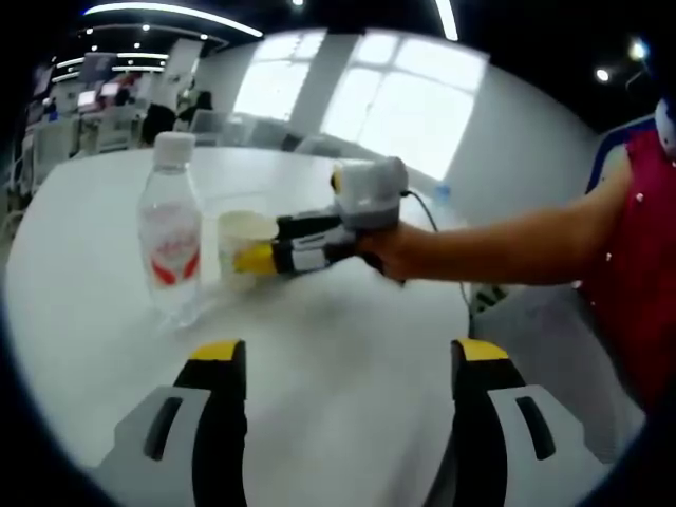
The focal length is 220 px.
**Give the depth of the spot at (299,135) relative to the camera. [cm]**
~254.9 centimeters

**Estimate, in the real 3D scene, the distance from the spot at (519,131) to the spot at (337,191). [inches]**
~104.2 inches

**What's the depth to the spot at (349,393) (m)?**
~0.186 meters

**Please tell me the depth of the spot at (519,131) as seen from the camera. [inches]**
~64.8 inches

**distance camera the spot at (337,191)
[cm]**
~23.1 centimeters

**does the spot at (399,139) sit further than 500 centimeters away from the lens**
No

